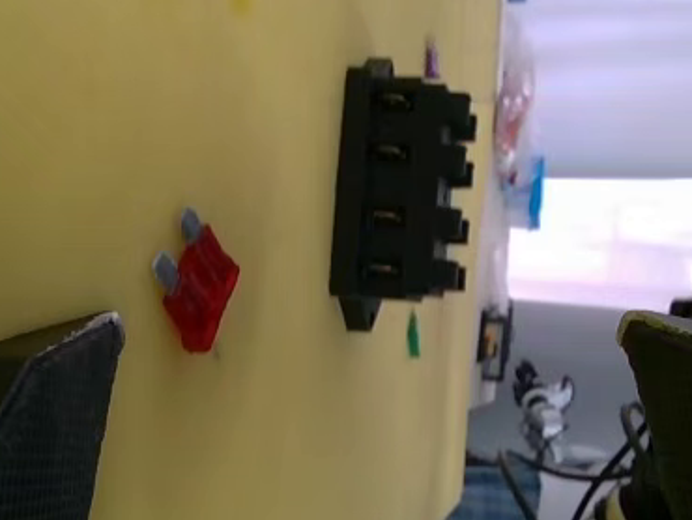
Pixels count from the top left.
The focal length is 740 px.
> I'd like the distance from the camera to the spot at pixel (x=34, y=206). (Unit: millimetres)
Approximately 85 millimetres.
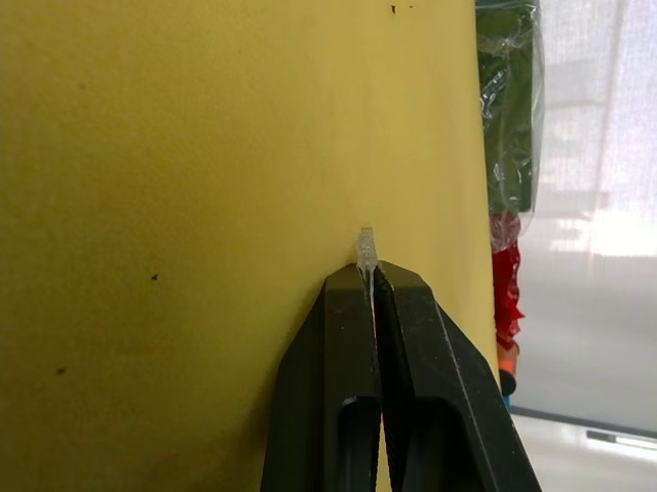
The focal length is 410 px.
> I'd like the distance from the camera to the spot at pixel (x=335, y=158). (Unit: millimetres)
Approximately 101 millimetres.
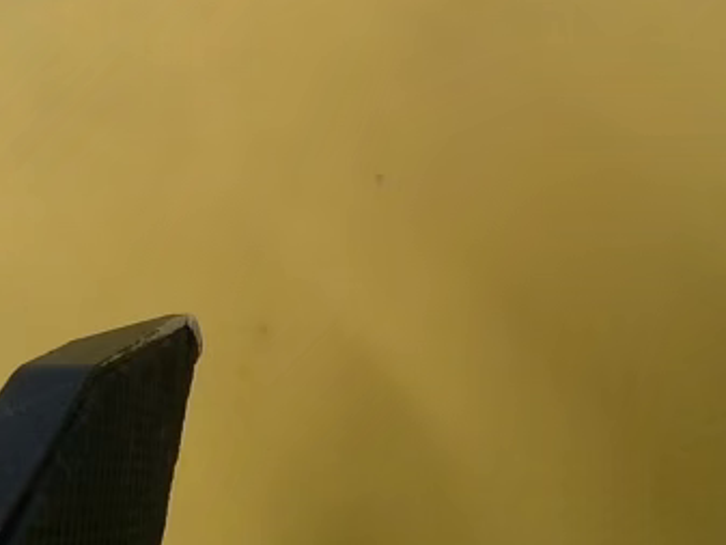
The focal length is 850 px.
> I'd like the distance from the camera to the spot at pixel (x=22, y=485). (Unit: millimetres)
Approximately 63 millimetres.
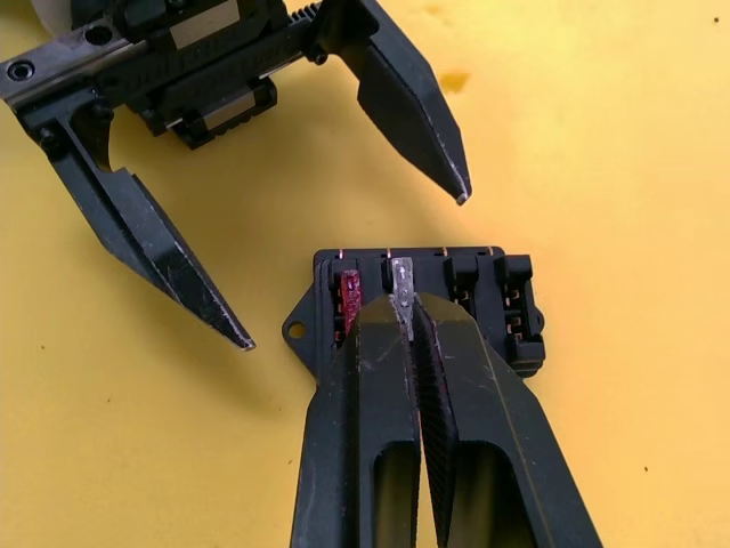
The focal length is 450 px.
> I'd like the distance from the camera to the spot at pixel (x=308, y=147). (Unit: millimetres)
Approximately 167 millimetres.
